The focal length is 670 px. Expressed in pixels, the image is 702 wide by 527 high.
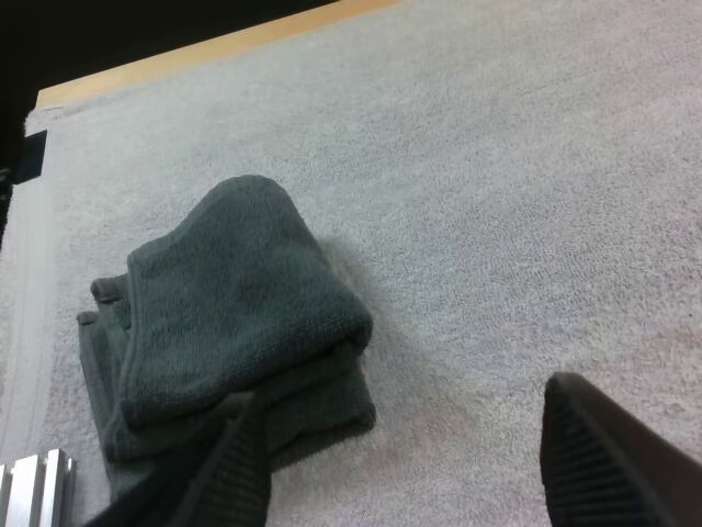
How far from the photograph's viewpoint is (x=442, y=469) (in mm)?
324

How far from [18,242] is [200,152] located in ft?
0.502

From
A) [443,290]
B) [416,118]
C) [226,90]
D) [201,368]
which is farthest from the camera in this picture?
[226,90]

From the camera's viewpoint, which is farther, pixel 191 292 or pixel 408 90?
pixel 408 90

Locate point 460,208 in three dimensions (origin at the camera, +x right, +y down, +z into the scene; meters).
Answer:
(0.062, -0.043, 0.436)

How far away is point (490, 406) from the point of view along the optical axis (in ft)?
1.114

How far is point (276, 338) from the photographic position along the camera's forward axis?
1.044ft

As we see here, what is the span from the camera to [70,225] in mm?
512

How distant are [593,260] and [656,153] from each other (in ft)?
0.329

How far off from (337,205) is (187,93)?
8.93 inches

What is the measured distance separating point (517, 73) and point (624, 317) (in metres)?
0.242

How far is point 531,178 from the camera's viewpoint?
17.36 inches

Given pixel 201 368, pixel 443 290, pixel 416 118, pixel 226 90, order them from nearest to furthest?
pixel 201 368, pixel 443 290, pixel 416 118, pixel 226 90

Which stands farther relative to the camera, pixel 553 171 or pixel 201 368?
pixel 553 171

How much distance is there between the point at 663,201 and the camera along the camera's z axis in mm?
404

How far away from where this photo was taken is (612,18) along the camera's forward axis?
1.767 ft

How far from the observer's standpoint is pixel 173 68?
63.8cm

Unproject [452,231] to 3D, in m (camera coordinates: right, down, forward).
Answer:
(0.056, -0.028, 0.424)

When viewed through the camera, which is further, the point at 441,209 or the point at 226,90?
the point at 226,90

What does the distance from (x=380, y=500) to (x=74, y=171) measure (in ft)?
1.293

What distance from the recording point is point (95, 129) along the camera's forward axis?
0.595 metres

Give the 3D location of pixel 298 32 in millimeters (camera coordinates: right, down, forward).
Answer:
(-62, -228, 632)

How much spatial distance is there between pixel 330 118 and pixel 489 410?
28.7 cm
